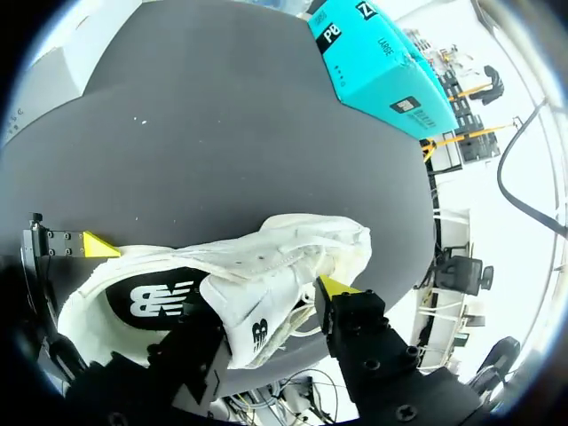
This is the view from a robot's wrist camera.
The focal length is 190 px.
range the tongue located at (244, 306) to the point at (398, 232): 351 mm
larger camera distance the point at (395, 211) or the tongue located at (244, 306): the point at (395, 211)
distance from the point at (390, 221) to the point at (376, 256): 80 mm
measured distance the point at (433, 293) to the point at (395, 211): 3286 mm
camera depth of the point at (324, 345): 224 mm
